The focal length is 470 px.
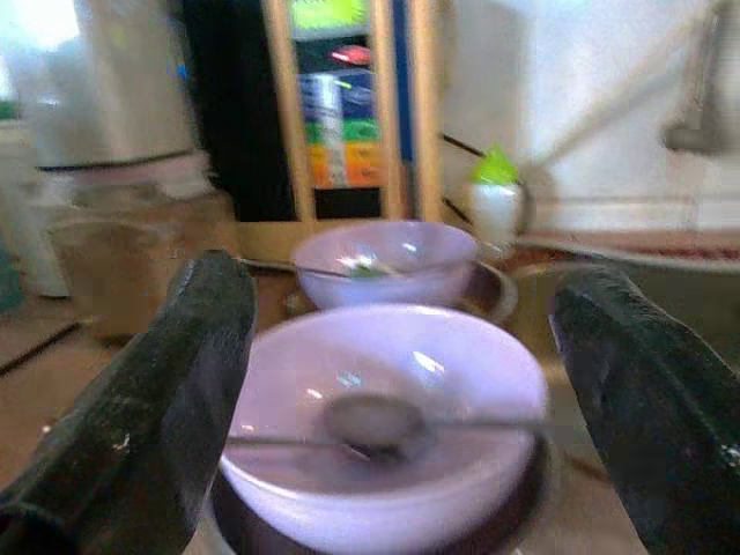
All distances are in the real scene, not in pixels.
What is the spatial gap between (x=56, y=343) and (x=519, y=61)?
533 millimetres

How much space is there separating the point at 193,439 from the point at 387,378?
19.5 centimetres

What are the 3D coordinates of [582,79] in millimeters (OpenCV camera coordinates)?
(229, -215, 505)

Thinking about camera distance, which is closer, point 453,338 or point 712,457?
point 712,457

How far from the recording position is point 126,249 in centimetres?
34.0

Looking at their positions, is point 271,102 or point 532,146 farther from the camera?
point 532,146

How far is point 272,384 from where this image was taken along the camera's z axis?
237 mm

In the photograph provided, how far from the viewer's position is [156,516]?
0.199 feet

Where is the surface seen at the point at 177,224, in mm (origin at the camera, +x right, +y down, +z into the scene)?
(-143, -38, 345)

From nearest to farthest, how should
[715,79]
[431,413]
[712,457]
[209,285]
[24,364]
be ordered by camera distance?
[712,457] < [209,285] < [431,413] < [24,364] < [715,79]

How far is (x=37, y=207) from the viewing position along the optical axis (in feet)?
1.103

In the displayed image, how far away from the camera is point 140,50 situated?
0.331m

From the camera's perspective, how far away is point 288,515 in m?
0.158

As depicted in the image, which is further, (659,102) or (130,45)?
(659,102)

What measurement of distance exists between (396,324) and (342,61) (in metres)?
0.244

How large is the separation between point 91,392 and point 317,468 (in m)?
0.171

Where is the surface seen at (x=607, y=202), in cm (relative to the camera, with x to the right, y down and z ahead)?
(27.7, -8.7, 54.6)

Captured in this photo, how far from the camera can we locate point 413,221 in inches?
16.54

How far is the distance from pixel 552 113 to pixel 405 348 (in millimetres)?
390

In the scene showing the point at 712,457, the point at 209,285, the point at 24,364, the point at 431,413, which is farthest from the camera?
the point at 24,364

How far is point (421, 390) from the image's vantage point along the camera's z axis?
0.247 metres

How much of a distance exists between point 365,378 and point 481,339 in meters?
0.067

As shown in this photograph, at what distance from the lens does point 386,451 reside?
222 millimetres
